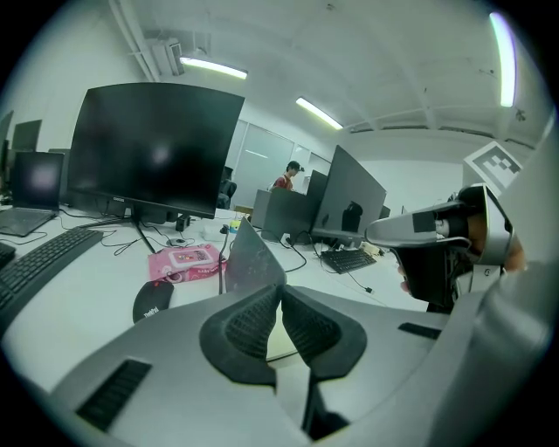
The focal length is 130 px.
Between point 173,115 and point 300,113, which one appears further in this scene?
point 300,113

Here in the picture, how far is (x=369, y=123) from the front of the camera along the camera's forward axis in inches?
113.14

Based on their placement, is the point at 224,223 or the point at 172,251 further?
the point at 224,223

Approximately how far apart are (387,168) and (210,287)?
4.023m

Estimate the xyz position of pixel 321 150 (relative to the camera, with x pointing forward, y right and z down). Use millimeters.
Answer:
(3623, 1277, -2084)

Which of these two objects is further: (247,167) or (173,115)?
(247,167)

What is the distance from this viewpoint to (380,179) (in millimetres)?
2829

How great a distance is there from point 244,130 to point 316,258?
3.158 m

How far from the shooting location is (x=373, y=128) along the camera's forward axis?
2997 mm

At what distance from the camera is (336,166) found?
18.62 inches

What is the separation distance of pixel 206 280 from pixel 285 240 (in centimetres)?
41.4

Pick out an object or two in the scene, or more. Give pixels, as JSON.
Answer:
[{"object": "grey cover", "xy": [248, 259]}]

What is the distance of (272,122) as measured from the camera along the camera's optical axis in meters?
2.827

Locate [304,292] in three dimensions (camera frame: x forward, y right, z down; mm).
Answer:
(89, 18, 53)

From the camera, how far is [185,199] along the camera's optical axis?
319 millimetres

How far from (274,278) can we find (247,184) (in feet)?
10.147

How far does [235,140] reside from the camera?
2.601 metres

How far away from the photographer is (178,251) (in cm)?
27.0
